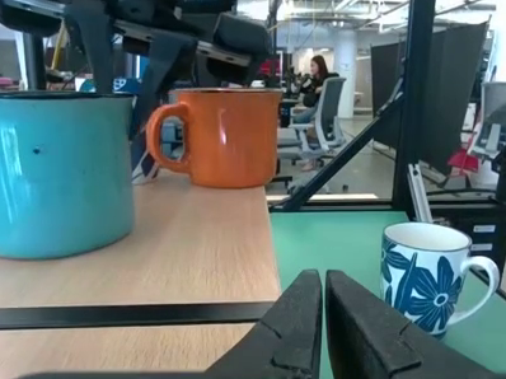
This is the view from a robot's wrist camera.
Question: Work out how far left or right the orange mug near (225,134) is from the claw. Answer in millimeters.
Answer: left by 70 mm

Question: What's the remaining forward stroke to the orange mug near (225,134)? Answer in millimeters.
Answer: 305 mm

